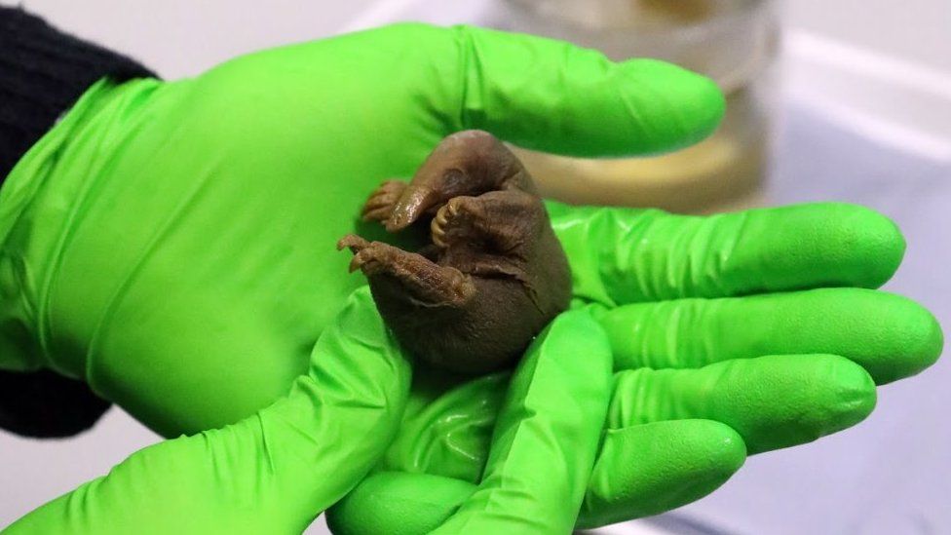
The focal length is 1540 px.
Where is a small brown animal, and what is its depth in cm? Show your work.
Pixel: (466, 257)
Opposite edges: (454, 134), (475, 372)
Apparent size = sqrt((475 - 454)^2 + (372 - 134)^2) = 239 px
True size: about 5.3 cm
Depth = focal length * true size / apparent size = 1540 * 5.3 / 239 = 34.2 cm
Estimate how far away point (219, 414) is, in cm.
34.9
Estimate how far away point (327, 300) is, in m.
0.364
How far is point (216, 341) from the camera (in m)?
0.351
